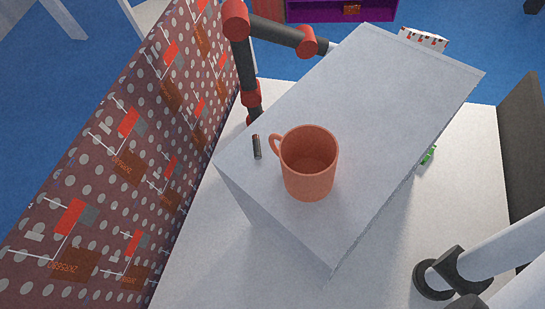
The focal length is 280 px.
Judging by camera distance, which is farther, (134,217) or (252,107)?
(252,107)

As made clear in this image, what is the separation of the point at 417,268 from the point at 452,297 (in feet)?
0.322

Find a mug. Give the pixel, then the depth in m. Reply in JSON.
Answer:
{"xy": [307, 159], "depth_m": 0.514}

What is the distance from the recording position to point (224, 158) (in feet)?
1.768

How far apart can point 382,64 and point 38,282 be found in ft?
2.631

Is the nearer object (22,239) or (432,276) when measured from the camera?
(22,239)

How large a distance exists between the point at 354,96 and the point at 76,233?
2.093 feet

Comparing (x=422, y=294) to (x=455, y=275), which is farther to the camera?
(x=422, y=294)

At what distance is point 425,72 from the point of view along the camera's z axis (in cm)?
58.8

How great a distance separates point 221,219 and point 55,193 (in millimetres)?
493

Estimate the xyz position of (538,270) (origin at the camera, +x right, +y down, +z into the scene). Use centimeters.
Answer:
(27.0, 11.8, 28.6)

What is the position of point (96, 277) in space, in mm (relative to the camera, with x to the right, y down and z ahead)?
(-410, 286, 656)

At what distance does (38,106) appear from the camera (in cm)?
227.1

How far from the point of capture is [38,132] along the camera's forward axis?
6.995 feet

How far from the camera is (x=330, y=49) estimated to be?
2.879 feet

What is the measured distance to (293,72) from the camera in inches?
84.27

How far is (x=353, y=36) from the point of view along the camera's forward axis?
0.666 meters

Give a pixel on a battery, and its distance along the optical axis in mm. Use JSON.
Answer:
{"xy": [256, 147], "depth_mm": 527}

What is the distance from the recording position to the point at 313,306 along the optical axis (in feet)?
2.559
